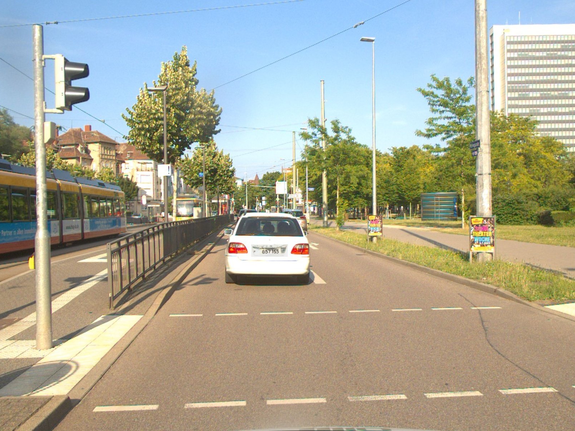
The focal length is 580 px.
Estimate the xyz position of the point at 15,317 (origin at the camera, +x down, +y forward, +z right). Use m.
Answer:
(1.39, 8.52, -3.89)

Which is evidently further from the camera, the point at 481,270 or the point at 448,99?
the point at 448,99

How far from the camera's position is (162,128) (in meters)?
19.0

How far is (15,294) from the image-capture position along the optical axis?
34.1ft

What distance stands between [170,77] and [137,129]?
2.00 m

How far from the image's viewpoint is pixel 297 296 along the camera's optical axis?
10562 mm

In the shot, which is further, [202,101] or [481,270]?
[202,101]

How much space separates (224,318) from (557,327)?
4.59m

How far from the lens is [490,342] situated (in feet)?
21.8

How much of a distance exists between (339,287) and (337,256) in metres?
8.24

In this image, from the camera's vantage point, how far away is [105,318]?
843cm

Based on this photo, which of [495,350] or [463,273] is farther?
[463,273]

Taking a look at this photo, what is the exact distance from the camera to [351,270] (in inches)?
593

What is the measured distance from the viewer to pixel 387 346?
6.63 m

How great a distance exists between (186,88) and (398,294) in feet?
40.1

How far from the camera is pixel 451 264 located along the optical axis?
49.2 feet

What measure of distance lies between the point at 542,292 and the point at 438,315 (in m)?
2.72

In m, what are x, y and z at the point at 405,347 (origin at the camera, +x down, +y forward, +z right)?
(1.43, 6.55, 1.34)

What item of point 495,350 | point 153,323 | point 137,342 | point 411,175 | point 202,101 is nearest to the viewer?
point 495,350

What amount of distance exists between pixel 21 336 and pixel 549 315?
7147 millimetres

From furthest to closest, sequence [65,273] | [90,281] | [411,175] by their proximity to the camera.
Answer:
[411,175] > [65,273] > [90,281]

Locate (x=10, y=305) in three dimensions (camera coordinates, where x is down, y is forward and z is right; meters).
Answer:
(1.36, 9.35, -4.35)

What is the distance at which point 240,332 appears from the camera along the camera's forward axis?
24.6 feet
